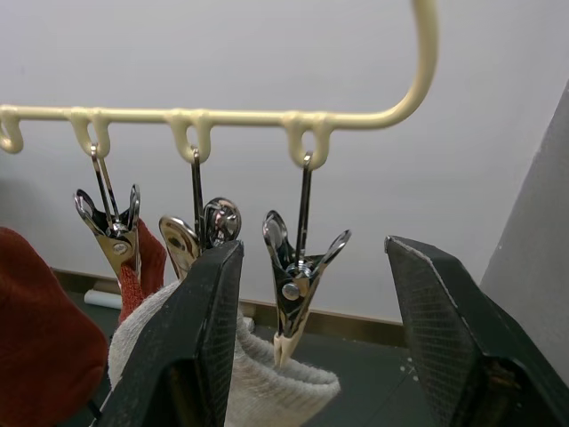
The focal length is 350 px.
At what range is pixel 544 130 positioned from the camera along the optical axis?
732 millimetres

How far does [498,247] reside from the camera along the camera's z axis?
82.7 centimetres

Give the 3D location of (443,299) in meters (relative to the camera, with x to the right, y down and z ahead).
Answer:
(0.033, 0.018, 0.072)

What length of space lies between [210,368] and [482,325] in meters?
0.052

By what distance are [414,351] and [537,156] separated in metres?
0.804

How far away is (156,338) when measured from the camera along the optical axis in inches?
2.54

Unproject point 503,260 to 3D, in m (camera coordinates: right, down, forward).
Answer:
(0.518, 0.114, 0.809)

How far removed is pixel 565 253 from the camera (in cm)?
64.6

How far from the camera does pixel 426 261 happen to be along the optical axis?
3.20 inches

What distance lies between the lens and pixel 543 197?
698mm

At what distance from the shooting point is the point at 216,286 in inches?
2.97

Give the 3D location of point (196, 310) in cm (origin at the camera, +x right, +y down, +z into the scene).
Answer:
(-1.8, 2.0, 6.9)

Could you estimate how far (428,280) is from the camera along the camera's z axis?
8.0 centimetres

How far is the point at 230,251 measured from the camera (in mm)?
93
